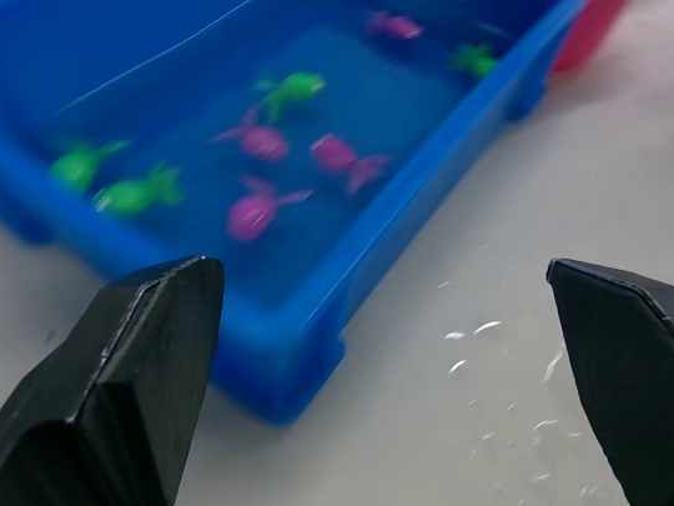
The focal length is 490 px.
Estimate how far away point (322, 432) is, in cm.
19.0
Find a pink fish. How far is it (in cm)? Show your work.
Location: (335, 156)
Opposite edges: (326, 135), (371, 178)
Apparent size = √((371 - 326)² + (178 - 135)²) = 62 px
Actual size ≈ 3.3 cm
Depth = focal length × actual size / apparent size = 490 × 3.3 / 62 = 26.1 cm
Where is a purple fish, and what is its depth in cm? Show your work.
Location: (398, 28)
Opposite edges: (369, 22), (422, 28)
Apparent size = √((422 - 369)² + (28 - 22)²) = 53 px
Actual size ≈ 3.5 cm
Depth = focal length × actual size / apparent size = 490 × 3.5 / 53 = 32.4 cm
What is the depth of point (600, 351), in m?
0.08
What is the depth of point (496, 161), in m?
0.28
